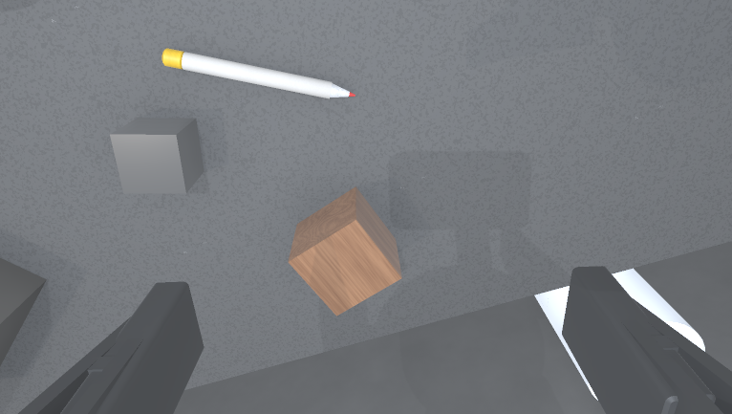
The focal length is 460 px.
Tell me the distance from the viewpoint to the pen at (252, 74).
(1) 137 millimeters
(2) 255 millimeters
2
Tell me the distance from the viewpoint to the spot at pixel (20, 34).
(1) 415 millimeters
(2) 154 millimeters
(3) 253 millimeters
3
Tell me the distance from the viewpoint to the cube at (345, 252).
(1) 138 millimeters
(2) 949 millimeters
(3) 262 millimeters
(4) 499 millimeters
3
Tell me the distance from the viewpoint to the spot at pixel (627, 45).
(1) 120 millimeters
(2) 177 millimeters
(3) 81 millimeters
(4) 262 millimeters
4
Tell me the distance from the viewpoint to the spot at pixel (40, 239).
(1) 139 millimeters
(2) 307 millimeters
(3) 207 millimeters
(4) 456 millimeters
2
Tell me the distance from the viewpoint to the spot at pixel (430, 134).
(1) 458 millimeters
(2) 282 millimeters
2
